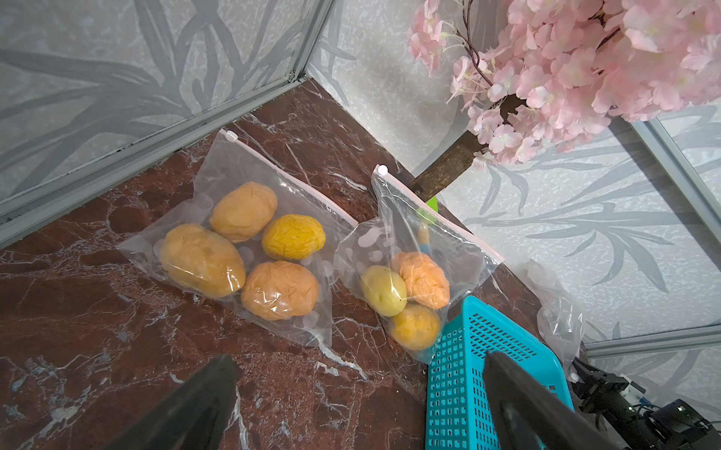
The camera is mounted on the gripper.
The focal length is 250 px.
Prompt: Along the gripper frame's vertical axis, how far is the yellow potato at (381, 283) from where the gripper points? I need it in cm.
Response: 14.0 cm down

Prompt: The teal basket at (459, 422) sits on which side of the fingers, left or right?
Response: Right

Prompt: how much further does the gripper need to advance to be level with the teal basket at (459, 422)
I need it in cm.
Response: 11.0 cm

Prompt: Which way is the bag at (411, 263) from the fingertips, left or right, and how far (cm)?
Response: 7.8 cm right

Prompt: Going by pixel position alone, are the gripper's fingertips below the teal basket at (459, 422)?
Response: No

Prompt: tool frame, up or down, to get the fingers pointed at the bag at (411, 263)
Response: Down

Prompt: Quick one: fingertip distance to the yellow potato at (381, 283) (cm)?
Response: 25.9 cm

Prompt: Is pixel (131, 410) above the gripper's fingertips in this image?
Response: No

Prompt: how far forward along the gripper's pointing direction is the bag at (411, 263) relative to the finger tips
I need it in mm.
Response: 244 mm

